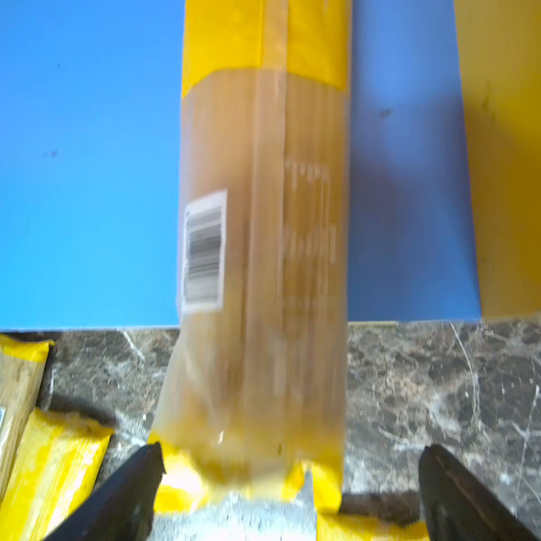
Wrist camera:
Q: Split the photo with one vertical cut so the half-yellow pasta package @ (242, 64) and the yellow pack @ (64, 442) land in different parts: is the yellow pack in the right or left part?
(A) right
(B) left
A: (B)
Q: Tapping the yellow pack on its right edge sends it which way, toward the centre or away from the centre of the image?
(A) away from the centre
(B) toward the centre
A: (A)
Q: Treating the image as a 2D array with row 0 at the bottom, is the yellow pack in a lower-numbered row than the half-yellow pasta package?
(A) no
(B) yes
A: (B)
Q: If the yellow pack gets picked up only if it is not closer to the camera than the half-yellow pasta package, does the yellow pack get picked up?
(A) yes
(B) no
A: (A)
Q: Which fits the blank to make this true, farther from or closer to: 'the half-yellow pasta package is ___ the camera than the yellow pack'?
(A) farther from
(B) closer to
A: (B)
